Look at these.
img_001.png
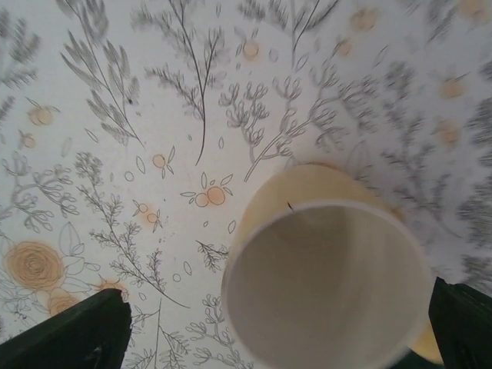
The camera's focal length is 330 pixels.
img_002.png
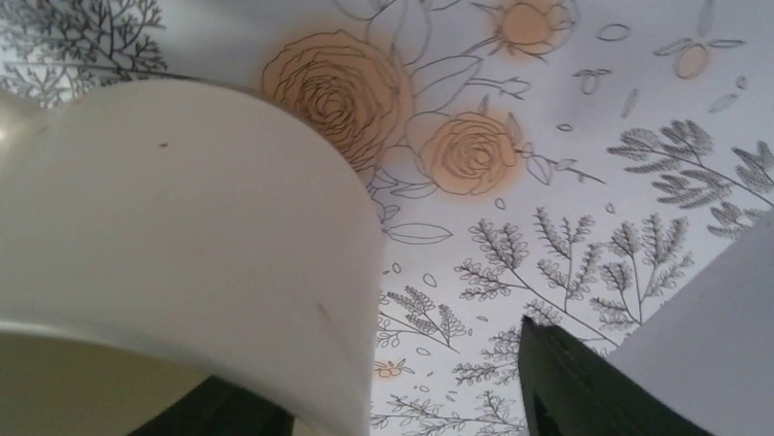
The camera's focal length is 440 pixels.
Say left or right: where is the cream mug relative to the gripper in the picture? left
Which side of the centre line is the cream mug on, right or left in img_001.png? right
